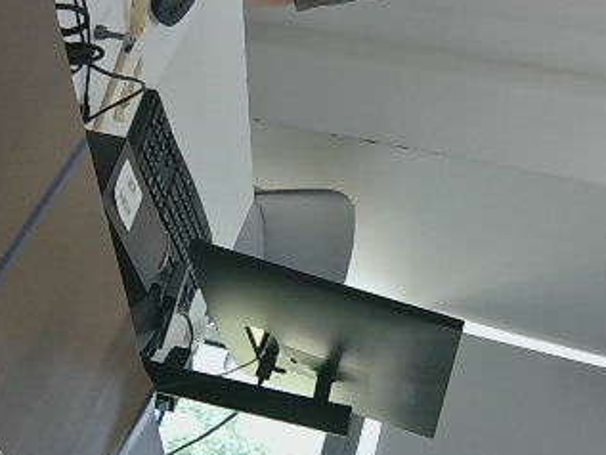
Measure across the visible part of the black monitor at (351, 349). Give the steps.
Actual size ≈ 31.5 cm
Endpoints: (207, 306), (448, 379)
Size in the image = √((448 - 207)² + (379 - 306)²) = 252 px
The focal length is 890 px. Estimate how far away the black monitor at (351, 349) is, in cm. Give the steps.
Depth = focal length · actual size / size in the image = 890 · 31.5 / 252 = 111.2 cm
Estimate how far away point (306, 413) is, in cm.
117.5
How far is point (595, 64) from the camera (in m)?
2.390
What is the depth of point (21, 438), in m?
0.772
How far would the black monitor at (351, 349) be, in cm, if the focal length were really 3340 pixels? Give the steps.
Depth = focal length · actual size / size in the image = 3340 · 31.5 / 252 = 417.5 cm
